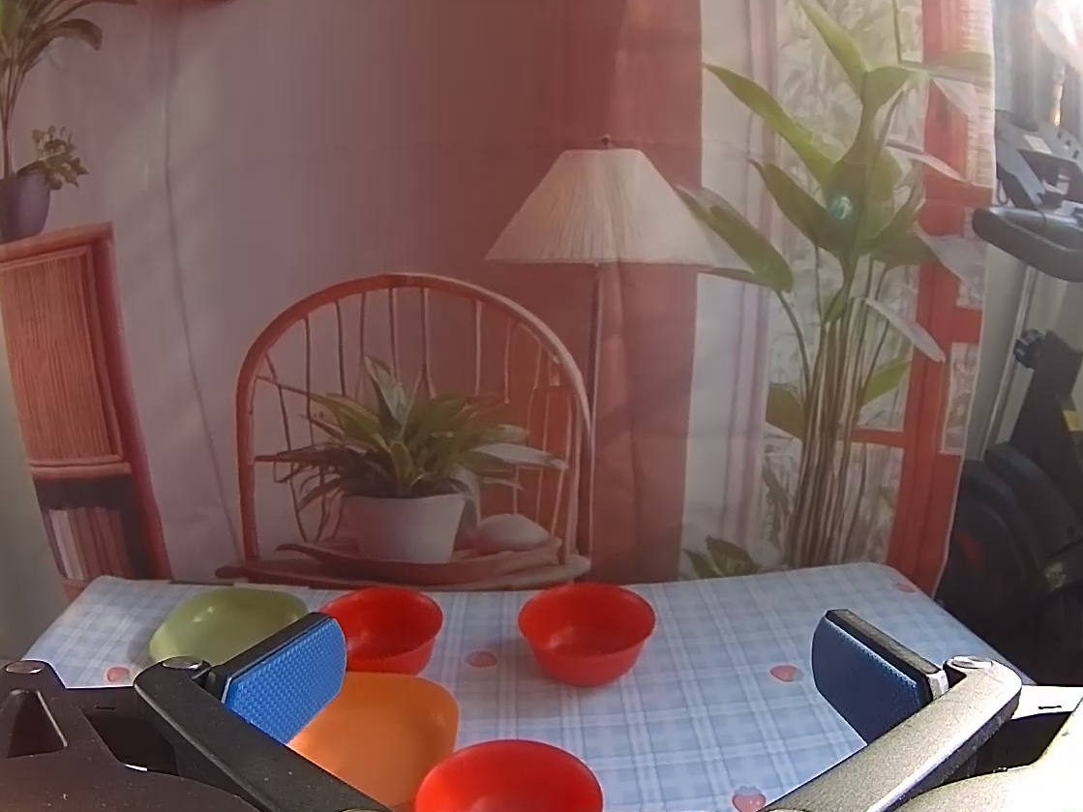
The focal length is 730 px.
(1) Looking at the picture, what's the actual width of the red round bowl at column 587, row 633? In cm, please. Just the number.
Solution: 11.4
(2) Identify whichever of the red round bowl at column 587, row 633 and the orange plate at column 382, row 729 lies farther from the camera.
Solution: red round bowl
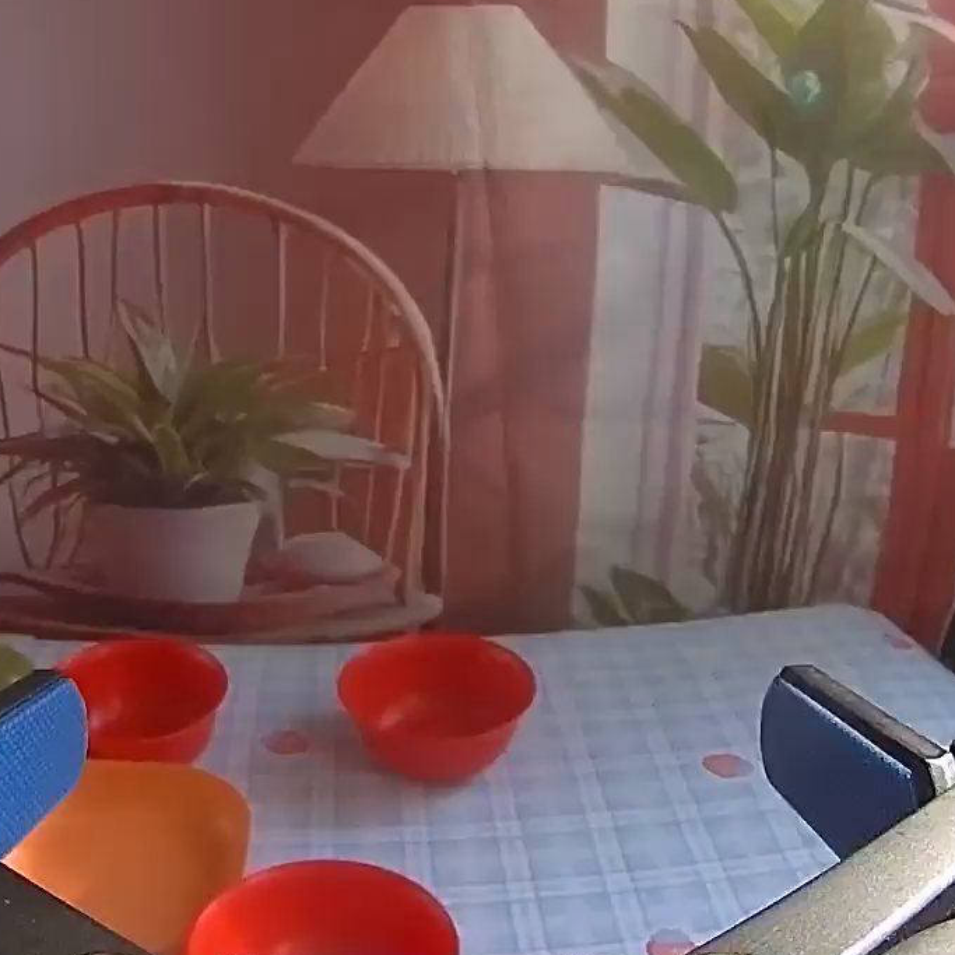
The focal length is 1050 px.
(3) Looking at the picture, what's the actual width of the red bowl at column 436, row 706? In cm, please. Just the number.
Solution: 11.3
(4) Identify whichever of the red bowl at column 436, row 706 and the orange plate at column 140, row 845 lies farther from the camera.
Solution: red bowl
